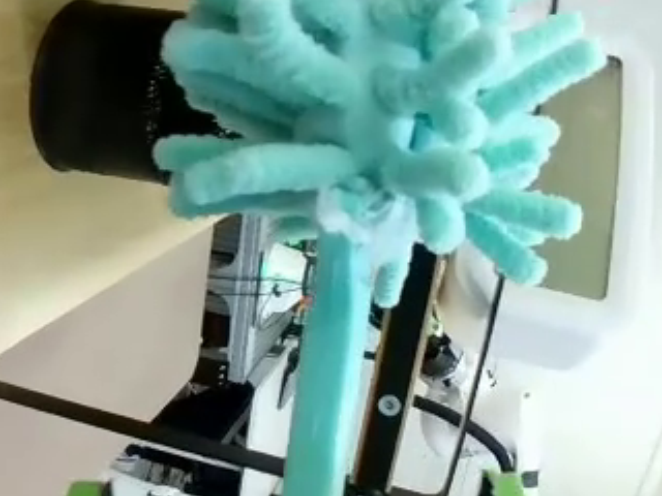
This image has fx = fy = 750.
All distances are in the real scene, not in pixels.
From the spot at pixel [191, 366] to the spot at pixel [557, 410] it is 289.6 cm.
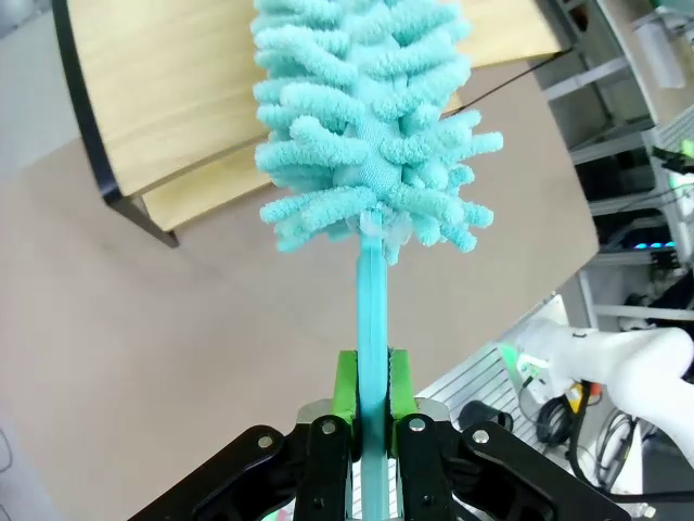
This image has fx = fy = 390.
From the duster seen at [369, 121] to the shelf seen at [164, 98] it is 14.7 cm.
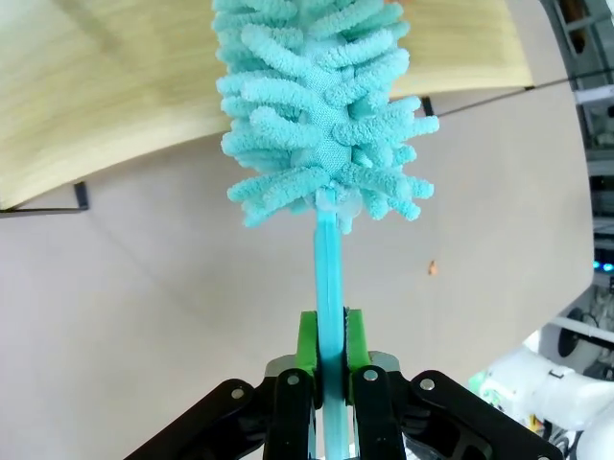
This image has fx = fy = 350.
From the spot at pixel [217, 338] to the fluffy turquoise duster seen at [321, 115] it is 30.1 cm.
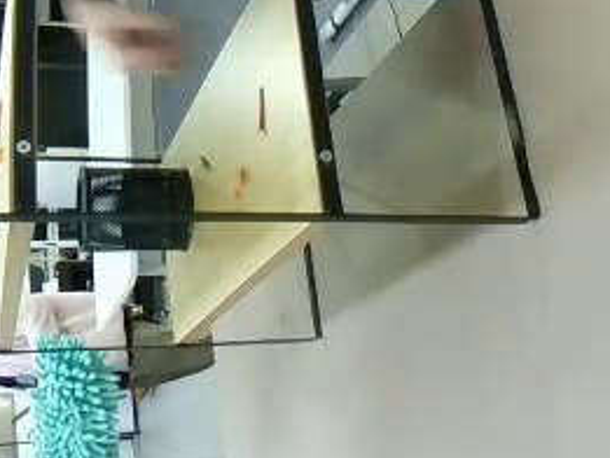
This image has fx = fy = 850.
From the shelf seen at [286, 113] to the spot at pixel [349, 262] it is 31.7 cm.
